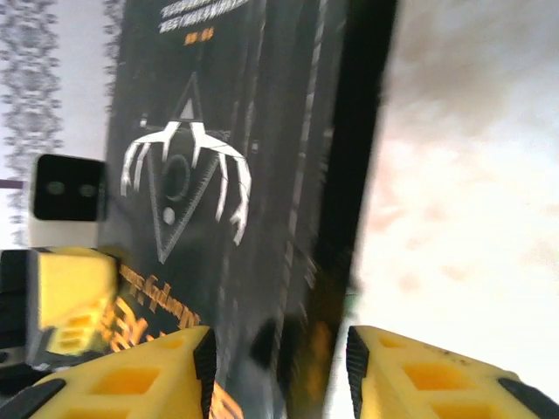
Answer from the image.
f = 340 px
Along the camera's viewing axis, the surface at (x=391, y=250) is 29.4 centimeters out.
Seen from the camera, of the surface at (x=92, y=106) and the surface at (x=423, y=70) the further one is the surface at (x=92, y=106).
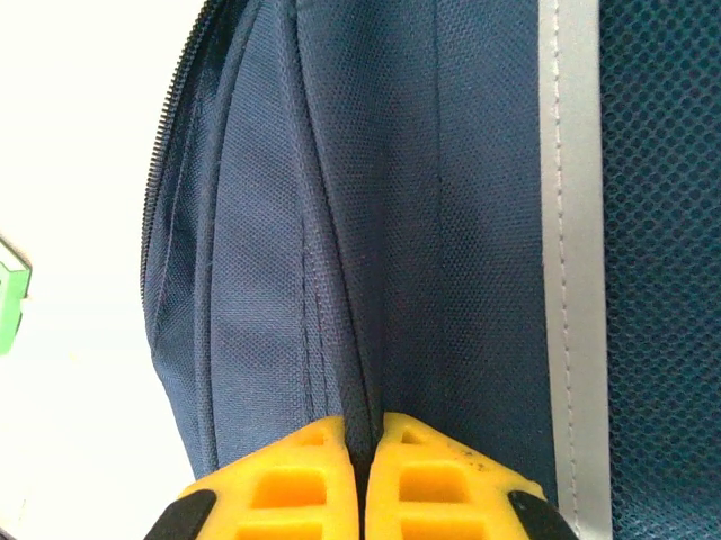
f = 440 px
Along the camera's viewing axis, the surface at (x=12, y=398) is 40.4 centimeters out.
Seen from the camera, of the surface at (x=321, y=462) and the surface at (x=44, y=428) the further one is the surface at (x=44, y=428).
